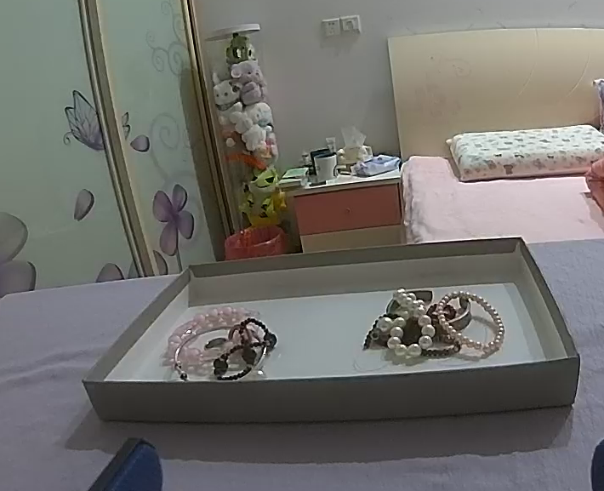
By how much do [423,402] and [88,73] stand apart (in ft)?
5.231

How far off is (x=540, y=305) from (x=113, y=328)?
393mm

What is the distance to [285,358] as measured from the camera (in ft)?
1.254

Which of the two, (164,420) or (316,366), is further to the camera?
(316,366)

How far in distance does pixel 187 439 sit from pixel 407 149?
2.086 metres

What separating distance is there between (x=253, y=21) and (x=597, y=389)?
7.589 ft

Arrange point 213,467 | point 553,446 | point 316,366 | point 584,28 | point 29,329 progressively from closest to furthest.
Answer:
point 553,446 → point 213,467 → point 316,366 → point 29,329 → point 584,28

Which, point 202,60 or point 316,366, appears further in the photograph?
point 202,60

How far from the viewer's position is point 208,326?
0.445 meters

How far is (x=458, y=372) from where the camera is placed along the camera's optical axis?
268 mm

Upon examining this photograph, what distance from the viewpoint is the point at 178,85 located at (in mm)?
2159

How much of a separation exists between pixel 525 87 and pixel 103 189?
1.733 meters

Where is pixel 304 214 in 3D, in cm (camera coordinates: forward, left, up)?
(216.6, -0.8, 12.7)

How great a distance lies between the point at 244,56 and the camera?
215.8 centimetres

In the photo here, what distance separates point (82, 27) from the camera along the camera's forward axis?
148.7 centimetres

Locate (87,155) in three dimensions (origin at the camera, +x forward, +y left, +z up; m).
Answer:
(1.513, 0.669, 0.287)

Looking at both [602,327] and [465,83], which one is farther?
[465,83]

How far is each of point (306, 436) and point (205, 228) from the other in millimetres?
2071

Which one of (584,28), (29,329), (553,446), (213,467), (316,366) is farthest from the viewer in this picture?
(584,28)

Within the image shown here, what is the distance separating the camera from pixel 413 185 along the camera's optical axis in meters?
1.917

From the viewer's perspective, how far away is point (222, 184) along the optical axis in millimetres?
2520

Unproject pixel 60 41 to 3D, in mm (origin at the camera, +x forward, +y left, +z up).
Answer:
(1375, 740, 621)

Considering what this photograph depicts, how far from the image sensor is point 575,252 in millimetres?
467
